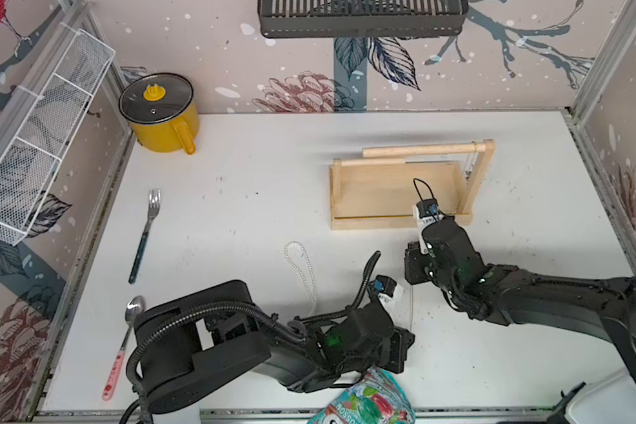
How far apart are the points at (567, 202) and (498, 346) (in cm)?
39.0
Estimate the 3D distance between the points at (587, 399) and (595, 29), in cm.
81.3
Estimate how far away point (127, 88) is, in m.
1.157
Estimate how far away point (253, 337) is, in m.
0.483
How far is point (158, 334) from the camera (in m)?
0.478
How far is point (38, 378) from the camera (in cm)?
87.3
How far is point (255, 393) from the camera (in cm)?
82.5
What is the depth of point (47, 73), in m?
0.837
